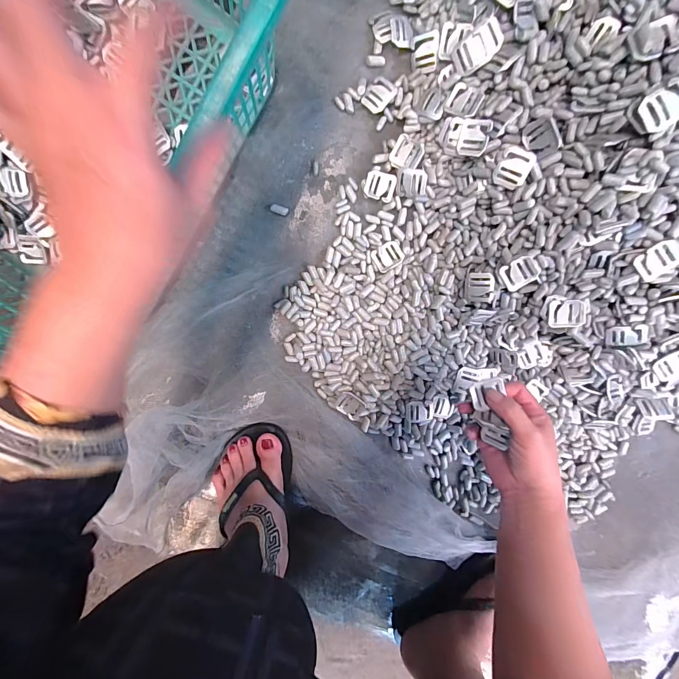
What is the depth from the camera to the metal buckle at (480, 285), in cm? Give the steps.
Edges: (480, 272), (480, 302)
Actual span across the view ~ 3.5 cm
Span in the image = 302 - 272 = 30 px
Focal length ~ 340 px
Distance = focal length * actual span / span in the image = 340 * 3.5 / 30 = 39.7 cm
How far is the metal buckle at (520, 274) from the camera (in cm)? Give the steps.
Edges: (502, 283), (538, 263)
Actual span across the view ~ 4.5 cm
Span in the image = sqrt((538 - 502)**2 + (283 - 263)**2) = 41 px
Distance = focal length * actual span / span in the image = 340 * 4.5 / 41 = 37.3 cm
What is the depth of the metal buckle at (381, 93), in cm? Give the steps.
Edges: (390, 81), (366, 108)
Actual span across the view ~ 4.1 cm
Span in the image = sqrt((390 - 366)**2 + (108 - 81)**2) = 36 px
Distance = focal length * actual span / span in the image = 340 * 4.1 / 36 = 38.7 cm
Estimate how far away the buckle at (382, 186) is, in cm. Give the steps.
Edges: (364, 182), (395, 190)
Actual span across the view ~ 3.7 cm
Span in the image = sqrt((395 - 364)**2 + (190 - 182)**2) = 32 px
Distance = focal length * actual span / span in the image = 340 * 3.7 / 32 = 39.3 cm
